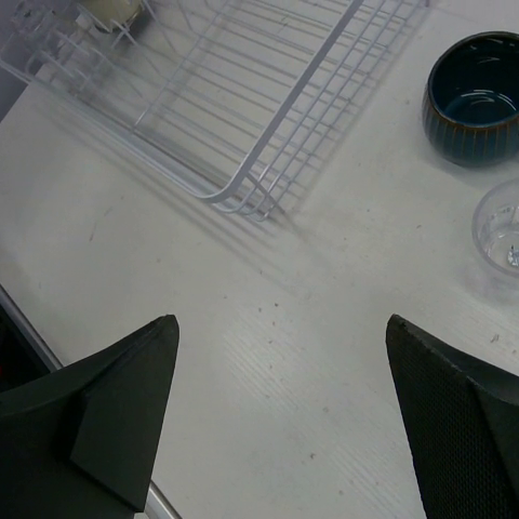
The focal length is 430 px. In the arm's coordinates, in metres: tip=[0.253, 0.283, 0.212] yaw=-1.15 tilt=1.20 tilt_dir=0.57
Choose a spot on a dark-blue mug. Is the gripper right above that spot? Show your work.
Dark-blue mug: at (487, 108)
Spot straight below the gripper: (372, 360)
Offset right in the picture ≈ 0.105 m
Offset up in the picture ≈ 0.190 m
Picture right, in the arm's axes = (cos(yaw), sin(yaw)) = (cos(-1.15), sin(-1.15)) = (0.408, -0.913)
Picture up, in the arm's axes = (-sin(yaw), cos(yaw)) = (0.913, 0.408)
Move = offset right * picture right + offset up * picture up = 0.105 * (0.408, -0.913) + 0.190 * (0.913, 0.408) = (0.216, -0.018) m
Goal = tip + move = (0.253, 0.283) + (0.216, -0.018) = (0.469, 0.265) m
Length of the move = sqrt(0.216^2 + (-0.018)^2) = 0.217 m
Lined up (within 0.02 m)? 0.217 >= 0.02, so no
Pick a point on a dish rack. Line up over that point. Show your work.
Dish rack: at (223, 92)
Spot straight below the gripper: (372, 360)
Offset right in the picture ≈ -0.134 m
Offset up in the picture ≈ 0.274 m
Picture right, in the arm's axes = (cos(yaw), sin(yaw)) = (cos(-1.15), sin(-1.15)) = (0.408, -0.913)
Picture up, in the arm's axes = (-sin(yaw), cos(yaw)) = (0.913, 0.408)
Move = offset right * picture right + offset up * picture up = -0.134 * (0.408, -0.913) + 0.274 * (0.913, 0.408) = (0.195, 0.234) m
Goal = tip + move = (0.253, 0.283) + (0.195, 0.234) = (0.448, 0.517) m
Length of the move = sqrt(0.195^2 + 0.234^2) = 0.305 m
Lined up already (within 0.02 m)? 0.305 >= 0.02, so no
